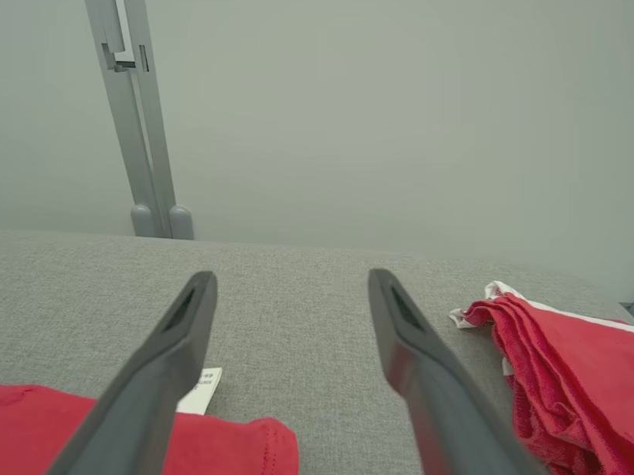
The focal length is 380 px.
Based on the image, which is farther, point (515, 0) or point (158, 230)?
point (158, 230)

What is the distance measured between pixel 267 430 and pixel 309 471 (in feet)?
0.132

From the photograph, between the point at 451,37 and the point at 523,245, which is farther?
the point at 523,245

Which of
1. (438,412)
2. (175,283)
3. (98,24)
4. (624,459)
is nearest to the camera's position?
(438,412)

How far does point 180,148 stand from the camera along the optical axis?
618 mm

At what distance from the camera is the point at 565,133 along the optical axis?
61.9 cm

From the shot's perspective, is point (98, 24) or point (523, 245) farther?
point (523, 245)

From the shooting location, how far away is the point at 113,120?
0.587 meters

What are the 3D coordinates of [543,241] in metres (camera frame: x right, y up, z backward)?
(0.413, -0.008, -0.733)

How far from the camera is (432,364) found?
3.05 inches

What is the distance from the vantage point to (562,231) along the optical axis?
722 millimetres

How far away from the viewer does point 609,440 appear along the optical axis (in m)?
0.180

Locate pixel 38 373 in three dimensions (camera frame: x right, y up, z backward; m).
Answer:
(-0.185, -0.091, -0.228)

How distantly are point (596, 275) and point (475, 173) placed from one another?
36.3cm

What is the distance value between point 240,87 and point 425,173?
1.077ft

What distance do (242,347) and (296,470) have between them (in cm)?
10.2

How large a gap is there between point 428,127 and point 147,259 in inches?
18.20

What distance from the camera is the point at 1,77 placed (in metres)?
0.541

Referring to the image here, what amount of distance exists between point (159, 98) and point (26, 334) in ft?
1.419

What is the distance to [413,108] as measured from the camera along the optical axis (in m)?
0.591

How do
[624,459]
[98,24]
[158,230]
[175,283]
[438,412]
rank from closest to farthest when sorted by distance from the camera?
[438,412] → [624,459] → [175,283] → [98,24] → [158,230]

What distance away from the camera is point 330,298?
328mm

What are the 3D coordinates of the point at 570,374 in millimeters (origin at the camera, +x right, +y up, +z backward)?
(135, -73, -210)
